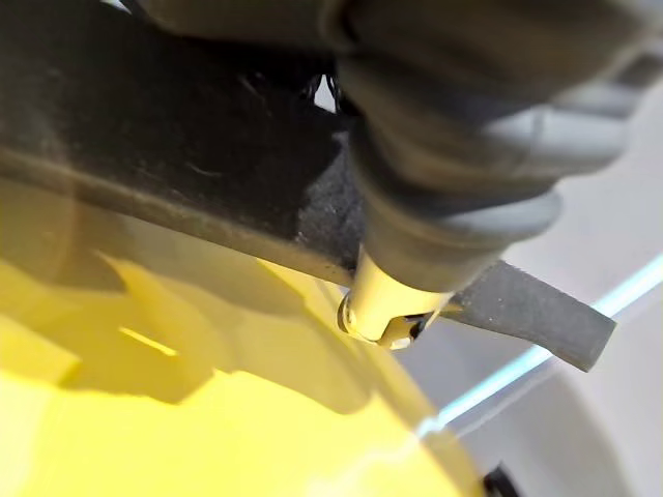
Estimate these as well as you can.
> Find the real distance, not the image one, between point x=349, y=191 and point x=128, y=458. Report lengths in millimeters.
97 millimetres.
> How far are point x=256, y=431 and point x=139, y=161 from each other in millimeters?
104 millimetres.
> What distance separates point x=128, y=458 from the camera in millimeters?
83 millimetres.
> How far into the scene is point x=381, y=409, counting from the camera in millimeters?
262 millimetres.
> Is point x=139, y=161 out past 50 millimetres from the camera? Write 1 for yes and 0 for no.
1
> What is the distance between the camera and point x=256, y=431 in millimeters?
123 millimetres.
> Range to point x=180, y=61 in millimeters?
82 millimetres.
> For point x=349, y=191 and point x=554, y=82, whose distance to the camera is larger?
Point x=349, y=191.
